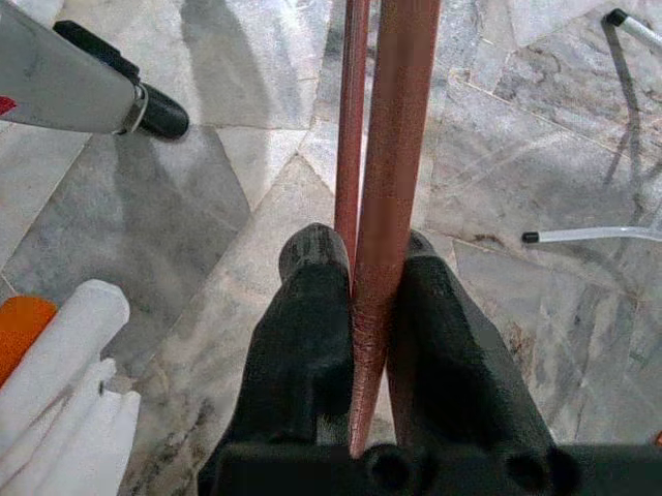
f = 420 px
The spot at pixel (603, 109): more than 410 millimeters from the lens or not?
yes
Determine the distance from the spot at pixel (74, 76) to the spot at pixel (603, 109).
941 millimeters
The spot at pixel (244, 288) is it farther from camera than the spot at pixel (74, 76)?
yes
